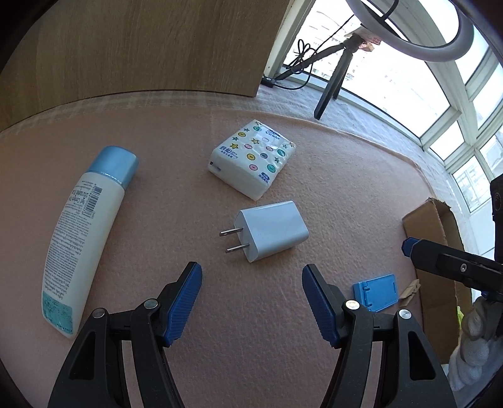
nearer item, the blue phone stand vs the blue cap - the blue cap
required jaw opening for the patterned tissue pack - 2.1 in
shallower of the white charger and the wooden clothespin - the white charger
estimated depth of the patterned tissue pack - 5.9 in
